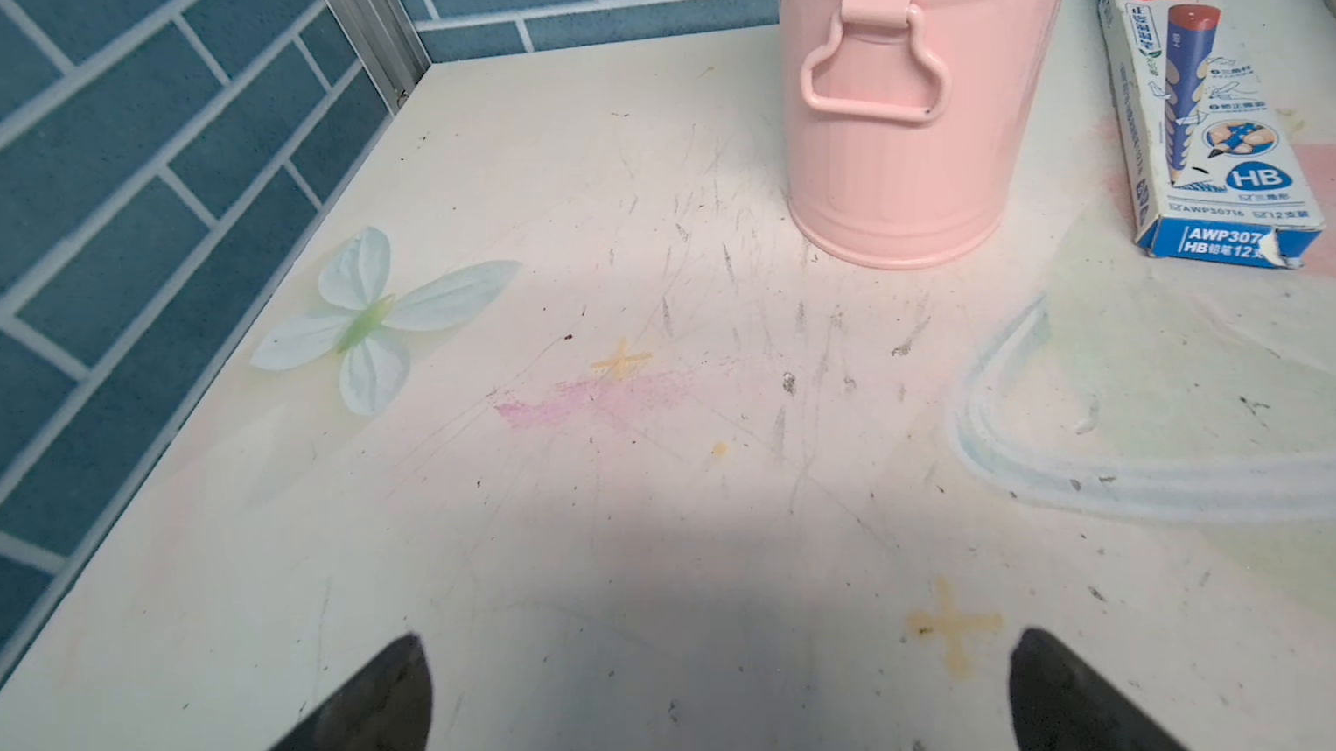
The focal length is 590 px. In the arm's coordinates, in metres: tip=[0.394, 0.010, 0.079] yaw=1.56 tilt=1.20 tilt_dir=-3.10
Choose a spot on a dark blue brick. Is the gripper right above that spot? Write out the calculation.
Dark blue brick: at (64, 493)
Spot straight below the gripper: (754, 727)
Error right in the picture ≈ -0.305 m
Error up in the picture ≈ 0.091 m
Picture right, in the arm's axes = (cos(yaw), sin(yaw)) = (cos(1.56), sin(1.56)) = (0.011, 1.000)
Picture up, in the arm's axes = (-sin(yaw), cos(yaw)) = (-1.000, 0.011)
Move = error right * picture right + error up * picture up = -0.305 * (0.011, 1.000) + 0.091 * (-1.000, 0.011) = (-0.094, -0.304) m
New position = tip + move = (0.394, 0.010) + (-0.094, -0.304) = (0.300, -0.294) m
Distance to move = sqrt((-0.094)^2 + (-0.304)^2) = 0.318 m
Lined up (within 0.02 m)? 0.318 >= 0.02, so no
